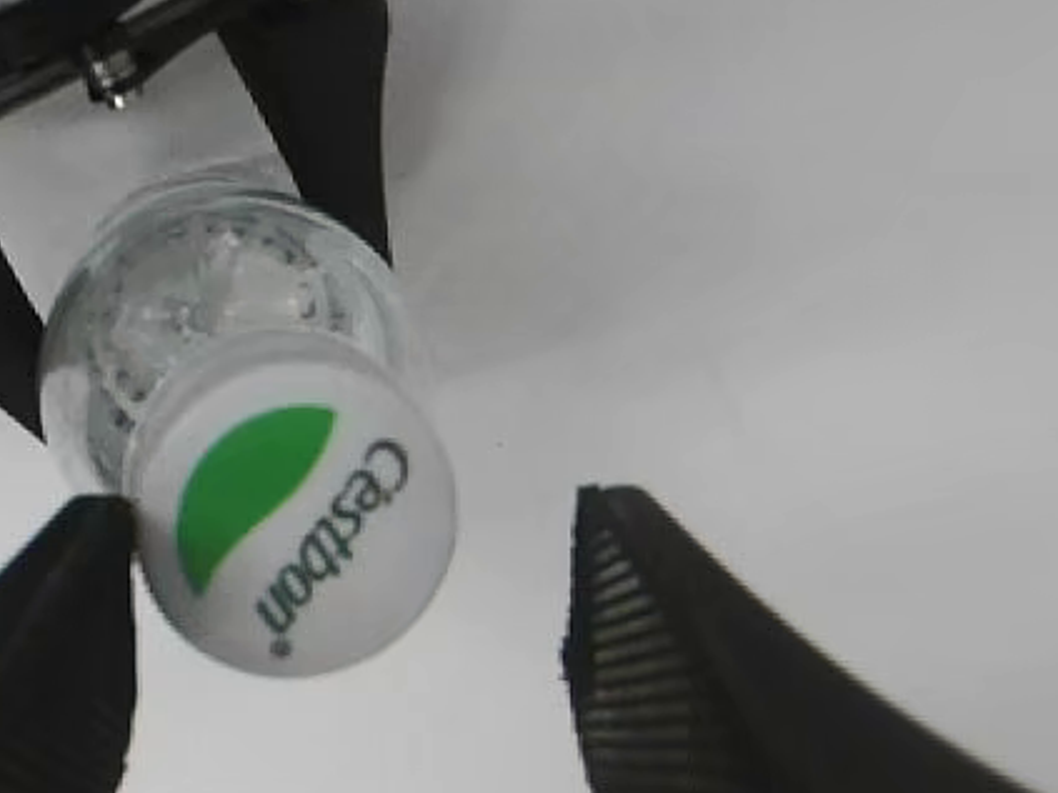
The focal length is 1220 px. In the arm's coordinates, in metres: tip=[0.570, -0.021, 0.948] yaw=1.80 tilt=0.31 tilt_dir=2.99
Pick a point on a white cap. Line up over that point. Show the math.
White cap: at (298, 524)
Where the gripper would land: (361, 583)
Gap right in the image: about -0.006 m
Gap up in the image: about 0.009 m
Image right, in the arm's axes = (cos(yaw), sin(yaw)) = (cos(1.80), sin(1.80)) = (-0.227, 0.974)
Image up, in the arm's axes = (-sin(yaw), cos(yaw)) = (-0.974, -0.227)
Move = gap right * image right + gap up * image up = -0.006 * (-0.227, 0.974) + 0.009 * (-0.974, -0.227) = (-0.007, -0.008) m
Target = tip + move = (0.570, -0.021) + (-0.007, -0.008) = (0.563, -0.029) m
Length of the move = sqrt((-0.007)^2 + (-0.008)^2) = 0.011 m
Already lined up (within 0.02 m)? 0.011 < 0.02, so yes
